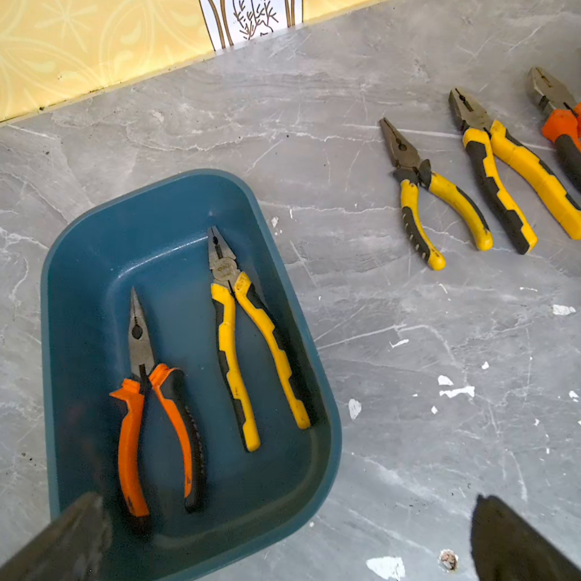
Question: what's the side-to-side gap from the fingers to the yellow-handled pliers at 232,287
Answer: Close to 4.0 centimeters left.

Question: Which is closest to the gripper fingers — the teal storage box at 135,242 or the long-nose pliers at 165,378?
Answer: Go with the long-nose pliers.

Question: What advance is still needed to bring the fingertips level with the yellow-handled pliers at 232,287?
Answer: That'd be 21.3 centimeters.

